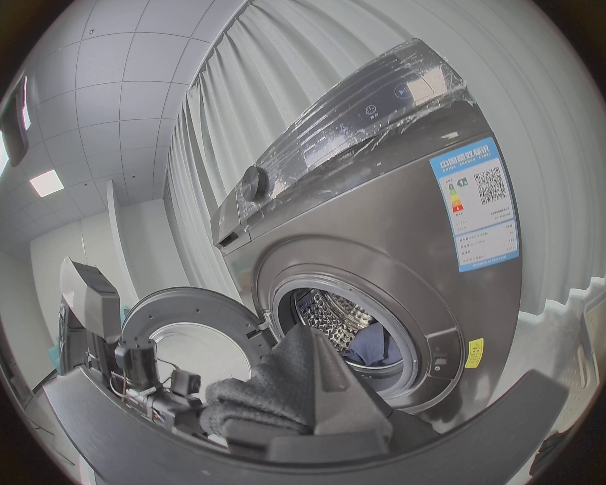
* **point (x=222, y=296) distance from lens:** 375 mm
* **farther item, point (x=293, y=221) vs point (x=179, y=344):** point (x=179, y=344)
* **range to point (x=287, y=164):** 208 mm
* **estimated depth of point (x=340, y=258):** 216 mm
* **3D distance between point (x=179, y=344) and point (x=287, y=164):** 459 mm
